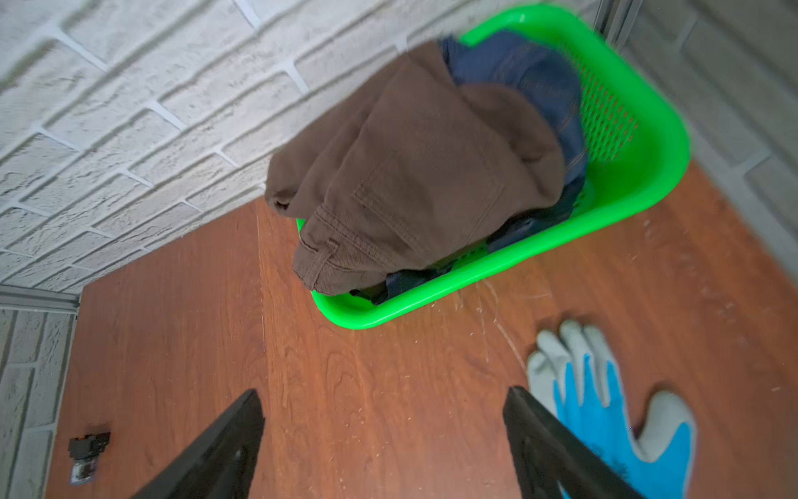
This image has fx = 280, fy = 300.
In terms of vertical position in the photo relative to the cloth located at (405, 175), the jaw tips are further down.
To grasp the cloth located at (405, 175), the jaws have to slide right.
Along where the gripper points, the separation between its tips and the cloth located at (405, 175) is 7.8 in.
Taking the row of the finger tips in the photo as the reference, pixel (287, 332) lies above it.
